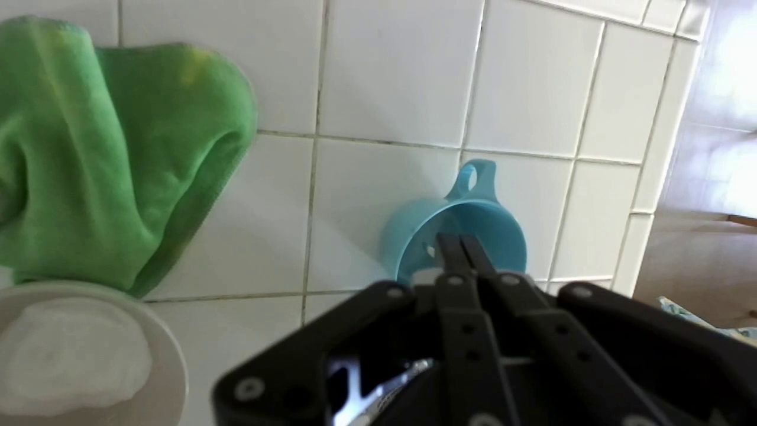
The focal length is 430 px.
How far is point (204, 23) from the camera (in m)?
0.246
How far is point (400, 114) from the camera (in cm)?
30.1
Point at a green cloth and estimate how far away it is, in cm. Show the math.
Position in the image: (130, 120)
Endpoints: (104, 284), (131, 48)
Apparent size = √((131 - 104)² + (284 - 48)²) = 238 px
True size ≈ 12.8 cm
Depth = focal length × true size / apparent size = 430 × 12.8 / 238 = 23.1 cm
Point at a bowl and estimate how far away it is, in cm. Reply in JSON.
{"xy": [154, 409], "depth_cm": 28.7}
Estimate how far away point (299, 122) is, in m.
0.279
